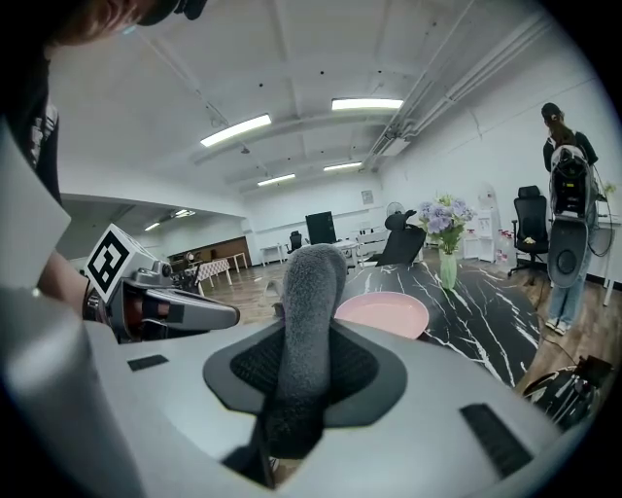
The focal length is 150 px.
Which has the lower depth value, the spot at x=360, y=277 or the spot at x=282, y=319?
The spot at x=282, y=319.
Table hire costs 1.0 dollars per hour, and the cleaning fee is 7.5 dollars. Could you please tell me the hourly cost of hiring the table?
Hiring the table costs 1.0 dollars per hour.
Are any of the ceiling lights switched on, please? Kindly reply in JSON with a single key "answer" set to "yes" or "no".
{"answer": "yes"}
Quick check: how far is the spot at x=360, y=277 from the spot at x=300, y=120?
Approximately 11.7 ft.
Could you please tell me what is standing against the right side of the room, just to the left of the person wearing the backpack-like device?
It is a black office chair.
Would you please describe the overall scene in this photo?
This is a wide fisheye view of a bright indoor room with white walls, a wood-look floor and long ceiling lights. A dark table with white marble-like veins is nearby, and a person with equipment on their back stands on the right. Office chairs and other tables can be seen further back.
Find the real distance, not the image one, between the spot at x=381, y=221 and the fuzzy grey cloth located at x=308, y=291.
Approximately 19.9 ft.
